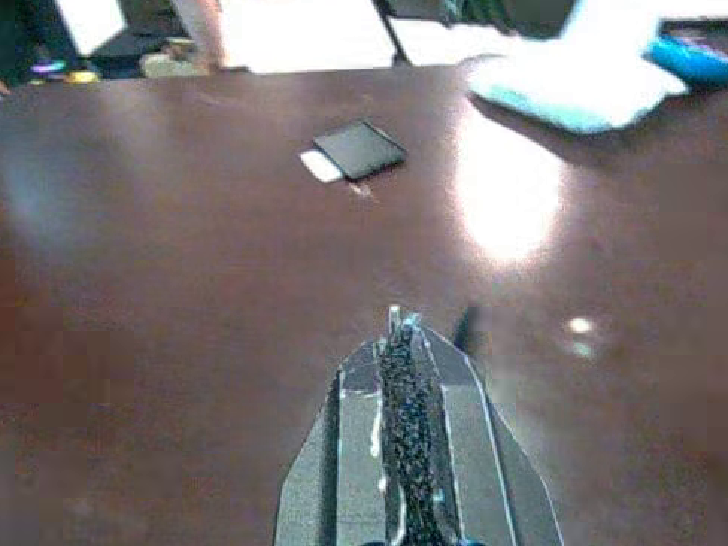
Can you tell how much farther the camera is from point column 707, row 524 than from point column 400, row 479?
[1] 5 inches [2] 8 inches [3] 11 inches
[2] 8 inches
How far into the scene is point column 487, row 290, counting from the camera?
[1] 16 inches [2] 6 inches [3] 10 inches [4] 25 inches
[1] 16 inches
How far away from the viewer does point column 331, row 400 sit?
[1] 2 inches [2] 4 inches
[2] 4 inches
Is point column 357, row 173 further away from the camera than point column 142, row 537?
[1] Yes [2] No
[1] Yes
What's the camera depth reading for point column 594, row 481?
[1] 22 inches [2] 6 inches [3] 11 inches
[3] 11 inches
